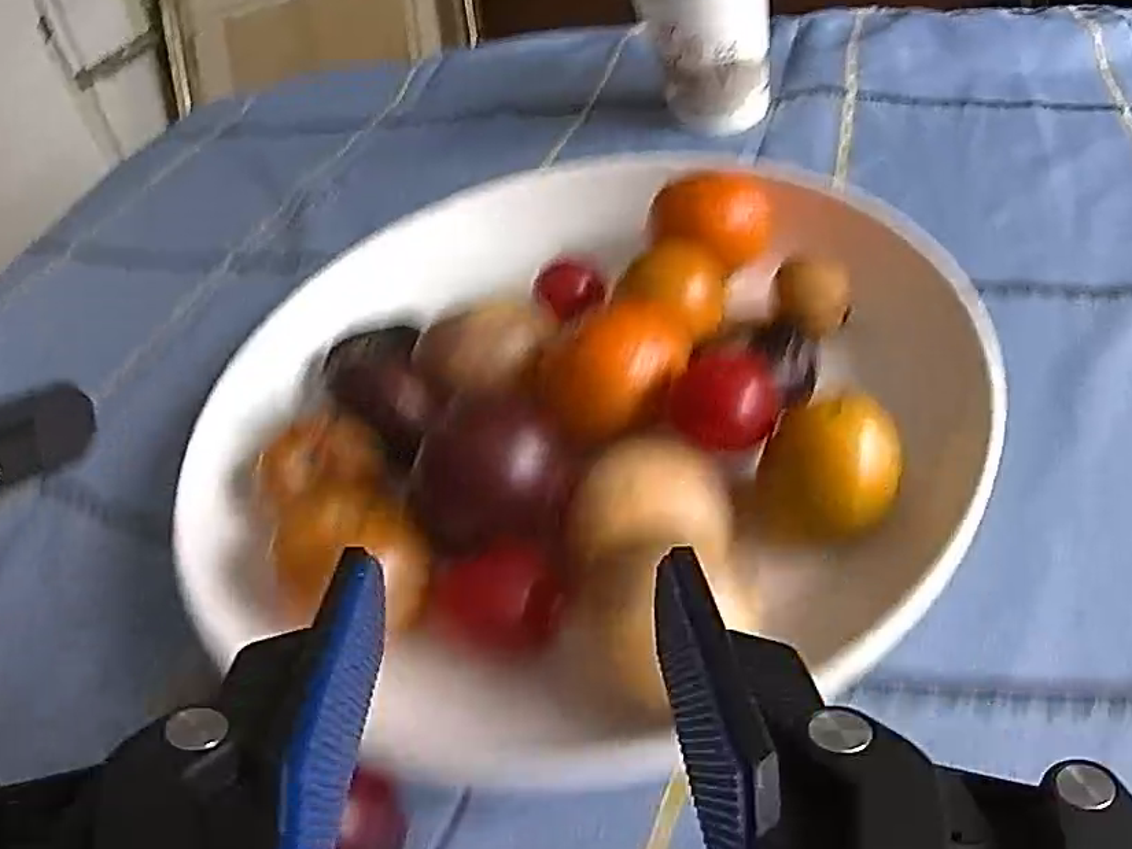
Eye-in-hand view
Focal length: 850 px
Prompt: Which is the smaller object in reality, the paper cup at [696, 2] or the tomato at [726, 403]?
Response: The tomato

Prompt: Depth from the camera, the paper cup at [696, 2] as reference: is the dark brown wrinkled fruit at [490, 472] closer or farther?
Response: Closer

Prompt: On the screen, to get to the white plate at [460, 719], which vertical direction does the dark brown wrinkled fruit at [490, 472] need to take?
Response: Down

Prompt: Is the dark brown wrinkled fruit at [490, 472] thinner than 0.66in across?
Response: No

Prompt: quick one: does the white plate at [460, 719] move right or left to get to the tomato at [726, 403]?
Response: Right

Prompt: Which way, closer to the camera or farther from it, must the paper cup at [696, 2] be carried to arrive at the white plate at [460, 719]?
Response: Closer

